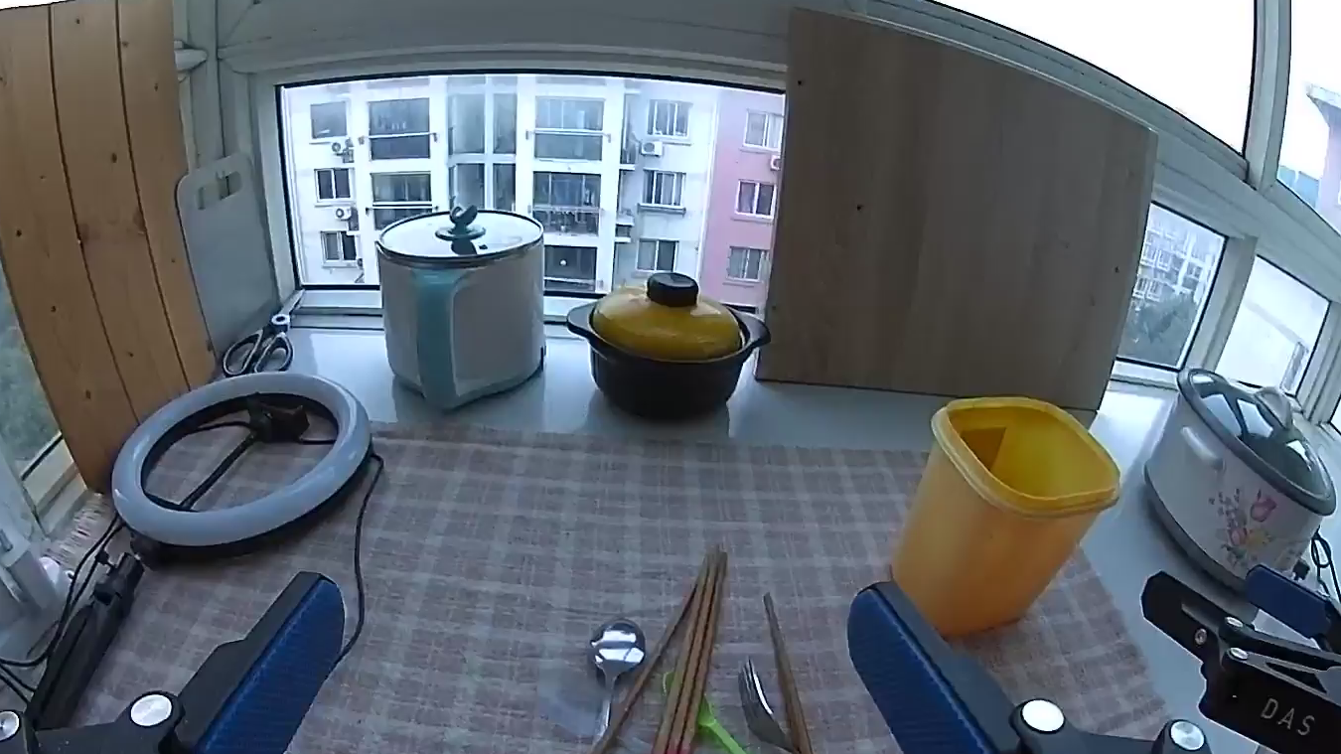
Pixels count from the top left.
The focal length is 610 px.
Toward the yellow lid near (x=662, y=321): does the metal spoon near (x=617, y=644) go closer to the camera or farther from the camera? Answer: farther
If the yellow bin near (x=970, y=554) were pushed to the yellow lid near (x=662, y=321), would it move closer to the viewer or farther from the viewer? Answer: farther
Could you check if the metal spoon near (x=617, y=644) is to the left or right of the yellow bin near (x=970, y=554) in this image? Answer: left
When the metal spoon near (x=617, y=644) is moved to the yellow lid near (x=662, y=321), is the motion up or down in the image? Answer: up
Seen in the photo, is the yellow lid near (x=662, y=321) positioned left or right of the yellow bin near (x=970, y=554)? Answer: left
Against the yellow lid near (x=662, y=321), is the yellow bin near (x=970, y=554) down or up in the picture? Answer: down
